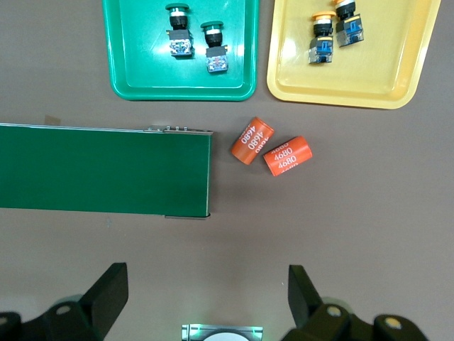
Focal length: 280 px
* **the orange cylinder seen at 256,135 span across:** 4.3 cm
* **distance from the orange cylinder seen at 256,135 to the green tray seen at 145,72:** 22.8 cm
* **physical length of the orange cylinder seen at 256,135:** 8.0 cm
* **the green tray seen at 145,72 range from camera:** 49.1 cm
